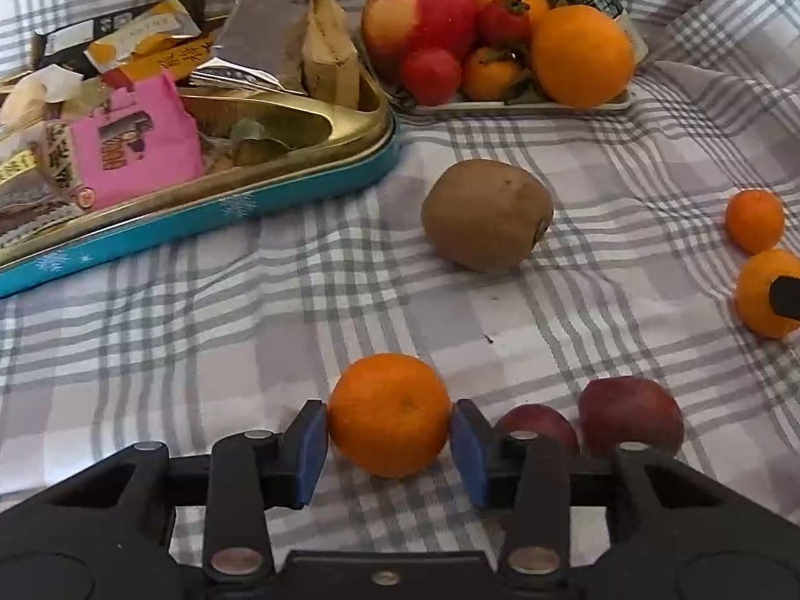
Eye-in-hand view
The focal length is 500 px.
Is a right pan the correct fix for the plum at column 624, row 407 being off-centre?

yes

If the robot pushed the mandarin at column 388, row 407 sideways toward the plum, would it push to the right or left, as seen by the camera?

right

In a top-to-bottom list of what's in the photo, would the brown kiwi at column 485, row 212 be placed after the plum?

no

